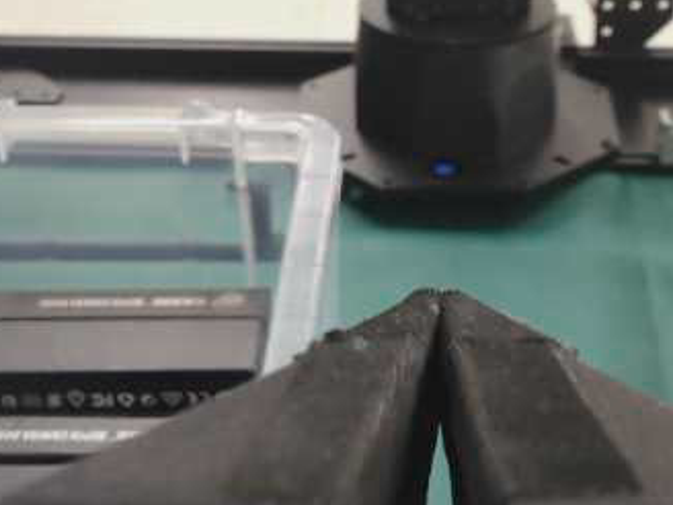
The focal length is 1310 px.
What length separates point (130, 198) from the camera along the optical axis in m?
0.546

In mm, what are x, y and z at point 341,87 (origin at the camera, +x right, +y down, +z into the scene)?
(3, -108, 859)

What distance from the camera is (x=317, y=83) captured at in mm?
872

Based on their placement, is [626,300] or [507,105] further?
[507,105]

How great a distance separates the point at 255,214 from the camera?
542 mm

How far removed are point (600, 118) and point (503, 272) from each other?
16.4cm

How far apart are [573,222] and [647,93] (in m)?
0.181

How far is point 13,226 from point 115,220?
0.142 ft

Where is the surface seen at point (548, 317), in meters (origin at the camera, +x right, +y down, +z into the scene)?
(0.109, 0.033, 0.668)

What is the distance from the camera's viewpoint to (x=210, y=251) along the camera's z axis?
0.562 meters

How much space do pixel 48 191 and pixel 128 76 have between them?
413 millimetres

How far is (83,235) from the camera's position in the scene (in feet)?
1.840

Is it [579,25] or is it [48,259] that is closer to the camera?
[48,259]

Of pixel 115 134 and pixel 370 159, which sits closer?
pixel 115 134

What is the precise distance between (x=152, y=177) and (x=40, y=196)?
0.160 ft

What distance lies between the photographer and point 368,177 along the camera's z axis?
757 mm

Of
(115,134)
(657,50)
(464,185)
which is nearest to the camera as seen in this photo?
(115,134)

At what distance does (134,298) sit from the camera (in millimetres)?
494

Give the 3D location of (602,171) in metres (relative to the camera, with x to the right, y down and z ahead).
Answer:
(0.162, -0.050, 0.789)

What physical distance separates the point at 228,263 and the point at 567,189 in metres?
0.279

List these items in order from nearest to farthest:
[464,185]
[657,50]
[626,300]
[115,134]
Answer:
[115,134]
[626,300]
[464,185]
[657,50]

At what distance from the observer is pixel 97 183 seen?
0.543 m

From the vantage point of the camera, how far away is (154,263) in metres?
0.569
